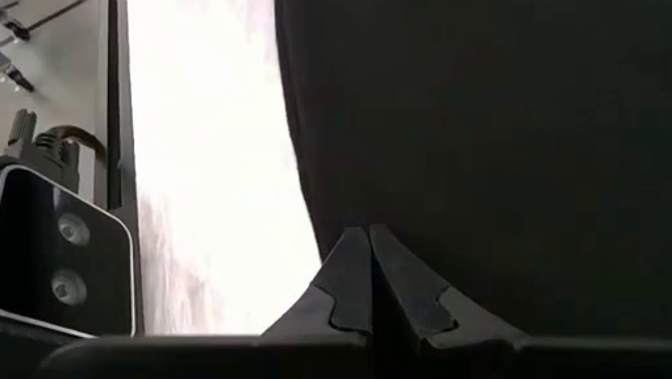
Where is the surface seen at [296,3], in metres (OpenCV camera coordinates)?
(-0.018, -0.086, 0.193)

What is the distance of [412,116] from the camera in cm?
15.2

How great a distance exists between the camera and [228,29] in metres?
0.204

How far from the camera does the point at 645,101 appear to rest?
133 millimetres

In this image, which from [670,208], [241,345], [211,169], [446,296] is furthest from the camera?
[211,169]

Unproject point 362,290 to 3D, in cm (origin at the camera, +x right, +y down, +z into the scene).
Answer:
(0.4, 1.7, 7.3)

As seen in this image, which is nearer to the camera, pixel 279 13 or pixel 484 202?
pixel 484 202

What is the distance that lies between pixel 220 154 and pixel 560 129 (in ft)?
0.409

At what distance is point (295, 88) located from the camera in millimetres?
173

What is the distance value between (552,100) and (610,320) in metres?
0.069

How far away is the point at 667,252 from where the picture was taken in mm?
115

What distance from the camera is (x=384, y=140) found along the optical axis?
0.495 ft

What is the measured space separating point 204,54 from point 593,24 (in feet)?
0.530

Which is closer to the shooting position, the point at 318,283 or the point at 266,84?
the point at 318,283

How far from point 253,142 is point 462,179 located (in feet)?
0.273

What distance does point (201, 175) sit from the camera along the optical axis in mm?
171

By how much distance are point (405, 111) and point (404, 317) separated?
10.0cm

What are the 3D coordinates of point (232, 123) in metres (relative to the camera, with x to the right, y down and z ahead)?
(-0.044, -0.028, 0.179)

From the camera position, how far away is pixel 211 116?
183 millimetres

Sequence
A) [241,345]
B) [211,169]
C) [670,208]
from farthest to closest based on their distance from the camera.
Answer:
[211,169] → [670,208] → [241,345]

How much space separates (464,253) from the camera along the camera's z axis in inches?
5.04

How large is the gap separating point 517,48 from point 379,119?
5.6 centimetres

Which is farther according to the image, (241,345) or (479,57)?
(479,57)
